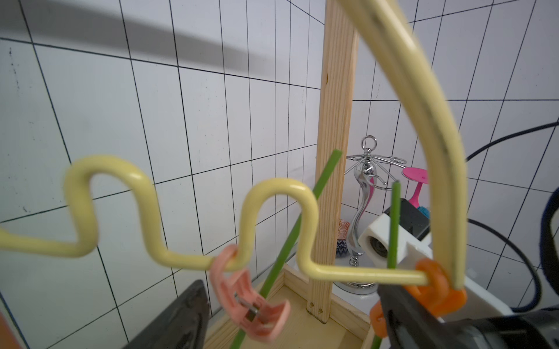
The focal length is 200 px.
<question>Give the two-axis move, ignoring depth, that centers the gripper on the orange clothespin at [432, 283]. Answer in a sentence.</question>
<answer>Move the gripper 60 mm to the right and 13 mm up.</answer>
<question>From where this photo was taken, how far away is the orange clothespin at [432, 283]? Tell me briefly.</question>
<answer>Maybe 82 mm.</answer>
